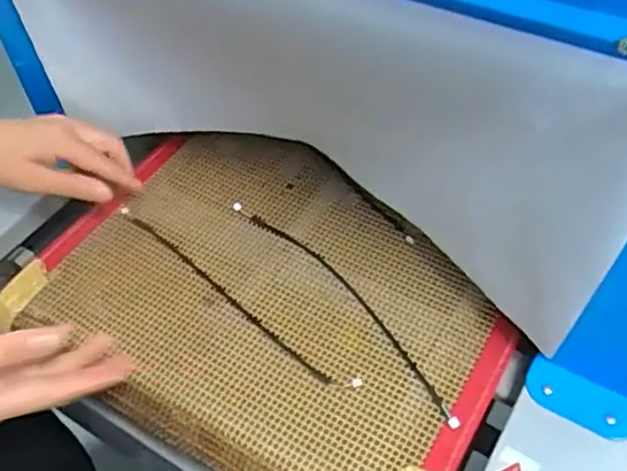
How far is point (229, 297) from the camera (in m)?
0.553
